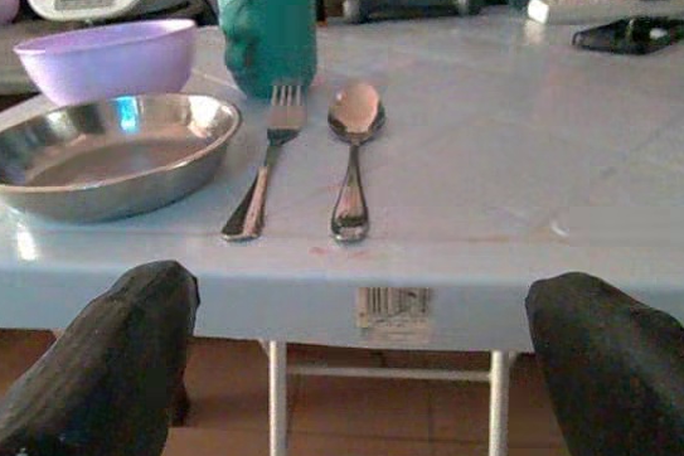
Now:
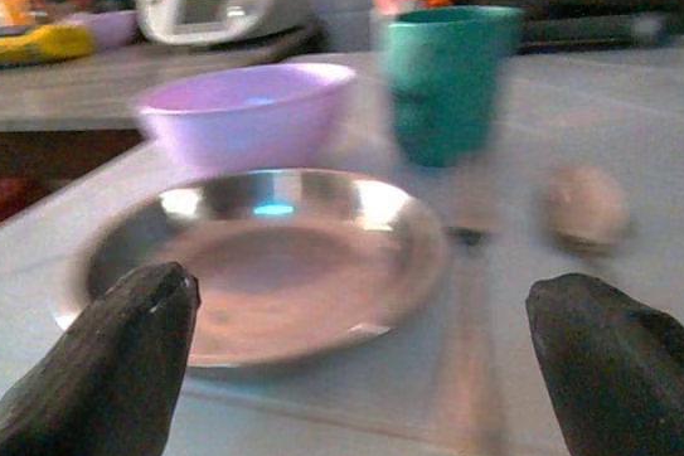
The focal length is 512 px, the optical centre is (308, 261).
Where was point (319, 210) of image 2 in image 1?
[166, 124]
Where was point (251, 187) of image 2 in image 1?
[112, 109]
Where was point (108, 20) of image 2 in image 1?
out of view
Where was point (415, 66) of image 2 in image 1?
[238, 16]
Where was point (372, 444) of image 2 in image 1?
[173, 229]
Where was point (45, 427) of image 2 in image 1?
on the gripper
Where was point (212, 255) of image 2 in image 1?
[82, 158]
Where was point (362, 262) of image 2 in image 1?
[192, 152]
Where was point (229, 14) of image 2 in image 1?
out of view
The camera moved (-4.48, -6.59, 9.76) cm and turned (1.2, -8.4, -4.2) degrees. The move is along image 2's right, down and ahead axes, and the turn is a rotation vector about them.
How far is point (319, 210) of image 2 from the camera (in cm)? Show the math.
In image 1: (166, 124)
Lens distortion: small
Without the rotation = (166, 124) rotated by (-1.2, 8.4, 4.2) degrees = (254, 132)
Parallax in y = 132 − 210 = -78 px
Pixels from centre = 132 − 261 = -129 px
Depth = (focal length × move down − pixels from centre × move ahead) ÷ parallax = (512 × (-6.59) − (-129) × 9.76) ÷ (-78) = (-3374.08 − (-1259.04)) ÷ (-78) = -2115.04 ÷ (-78) = 27.1 cm
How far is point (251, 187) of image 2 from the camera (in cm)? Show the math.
In image 1: (112, 109)
Lens distortion: small
Without the rotation = (112, 109) rotated by (-1.2, 8.4, 4.2) degrees = (205, 116)
Parallax in y = 116 − 187 = -71 px
Pixels from centre = 116 − 261 = -145 px
Depth = (focal length × move down − pixels from centre × move ahead) ÷ parallax = (512 × (-6.59) − (-145) × 9.76) ÷ (-71) = (-3374.08 − (-1415.2)) ÷ (-71) = -1958.88 ÷ (-71) = 27.6 cm
